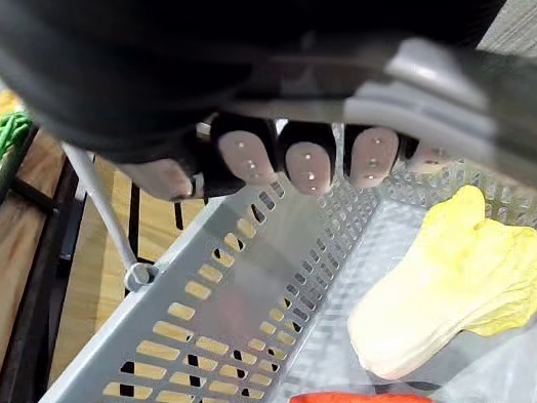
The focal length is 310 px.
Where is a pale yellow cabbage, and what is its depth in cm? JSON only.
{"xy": [474, 274], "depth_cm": 24.9}
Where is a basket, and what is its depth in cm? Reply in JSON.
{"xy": [192, 351], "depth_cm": 19.7}
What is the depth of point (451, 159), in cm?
7.2
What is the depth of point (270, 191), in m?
0.227
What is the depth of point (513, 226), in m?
0.264
